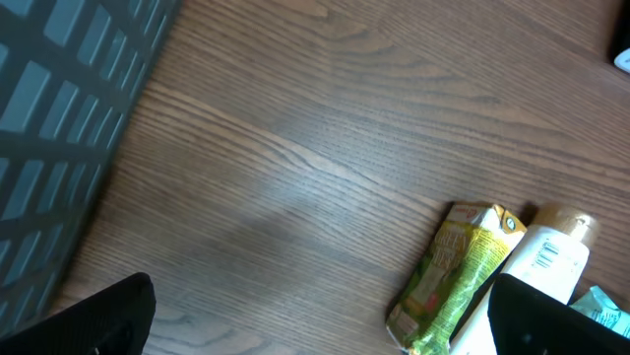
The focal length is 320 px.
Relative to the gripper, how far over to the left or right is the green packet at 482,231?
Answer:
Around 128 mm to the right.
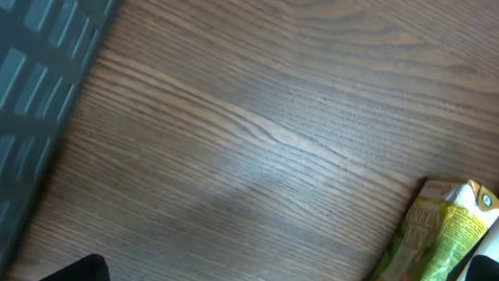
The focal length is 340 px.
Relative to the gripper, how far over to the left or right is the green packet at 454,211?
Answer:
Around 125 mm to the right.
